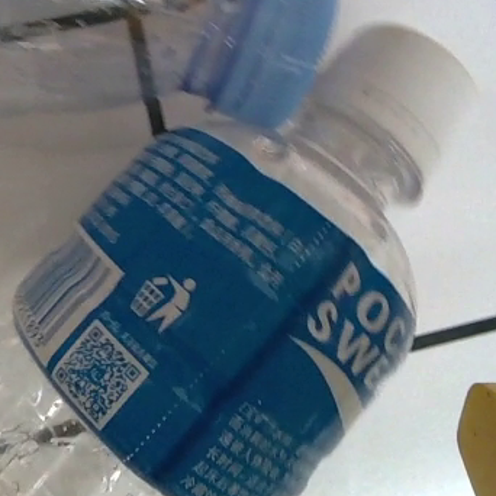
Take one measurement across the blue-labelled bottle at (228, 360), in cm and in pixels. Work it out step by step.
Physical size ≈ 5.7 cm
Opposite edges: (76, 225), (330, 450)
Size in the image = √((330 − 76)² + (450 − 225)²) = 339 px
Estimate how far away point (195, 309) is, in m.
0.088
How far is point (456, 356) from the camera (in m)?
0.151
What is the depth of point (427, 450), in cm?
15.0
